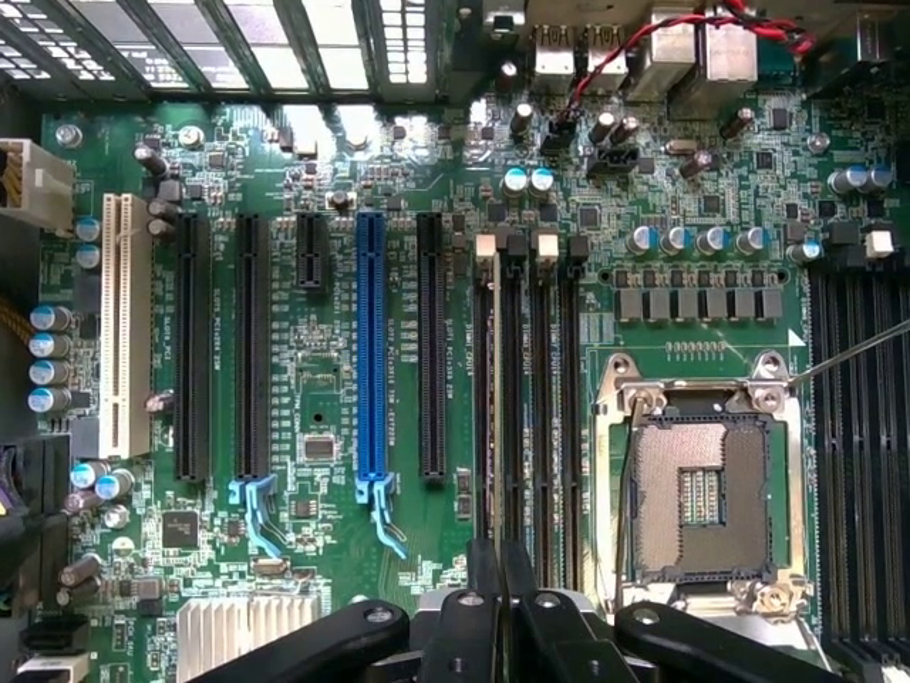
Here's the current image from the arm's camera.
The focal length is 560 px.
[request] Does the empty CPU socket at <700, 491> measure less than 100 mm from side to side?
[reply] yep
